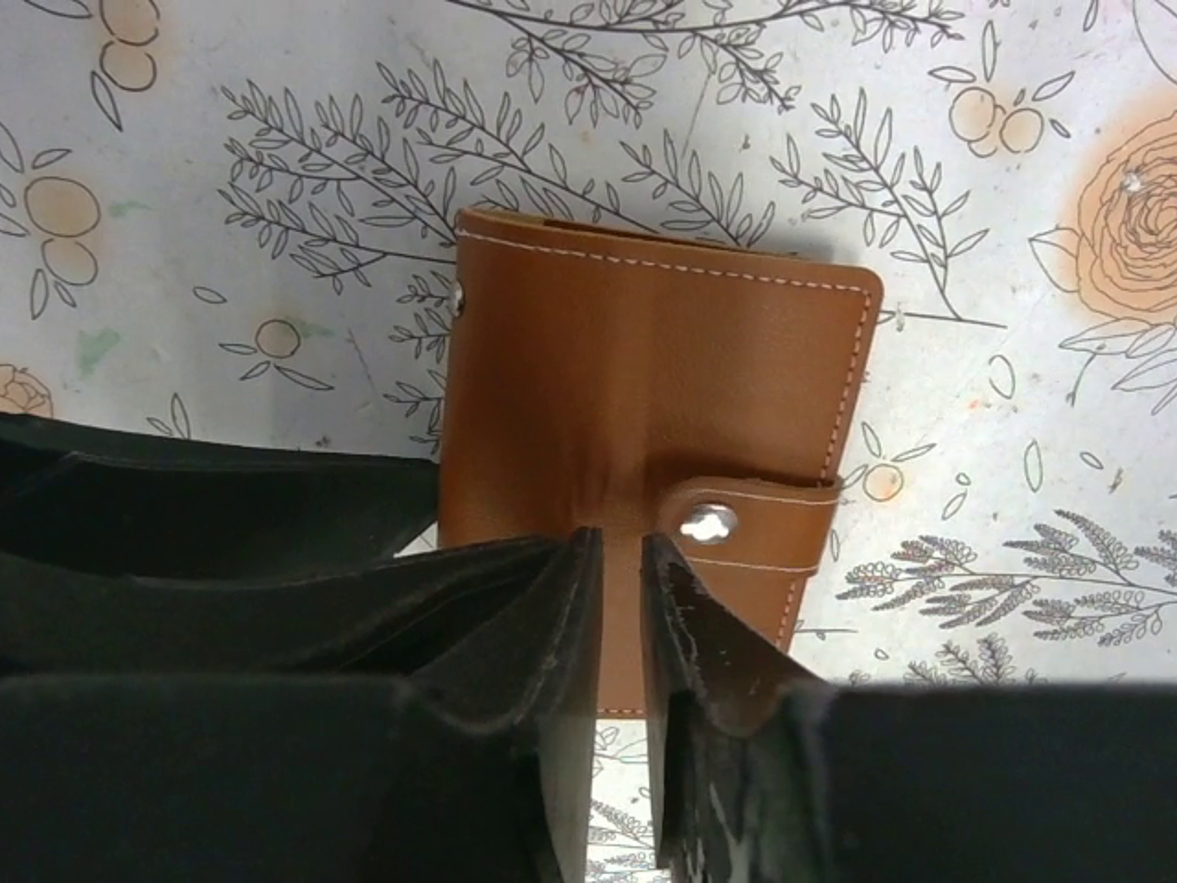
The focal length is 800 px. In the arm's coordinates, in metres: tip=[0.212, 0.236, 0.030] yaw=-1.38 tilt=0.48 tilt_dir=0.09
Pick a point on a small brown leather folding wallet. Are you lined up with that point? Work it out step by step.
Small brown leather folding wallet: at (659, 357)
Spot straight below the gripper: (619, 527)
Offset right in the image: about 0.008 m
Offset up in the image: about 0.034 m
Image right, in the arm's axes = (cos(yaw), sin(yaw)) = (cos(-1.38), sin(-1.38)) = (0.190, -0.982)
Image up, in the arm's axes = (-sin(yaw), cos(yaw)) = (0.982, 0.190)
Move = offset right * image right + offset up * image up = 0.008 * (0.190, -0.982) + 0.034 * (0.982, 0.190) = (0.035, -0.001) m
Goal = tip + move = (0.212, 0.236) + (0.035, -0.001) = (0.247, 0.235) m
Length of the move = sqrt(0.035^2 + (-0.001)^2) = 0.035 m
Lined up (within 0.02 m)? 0.035 >= 0.02, so no
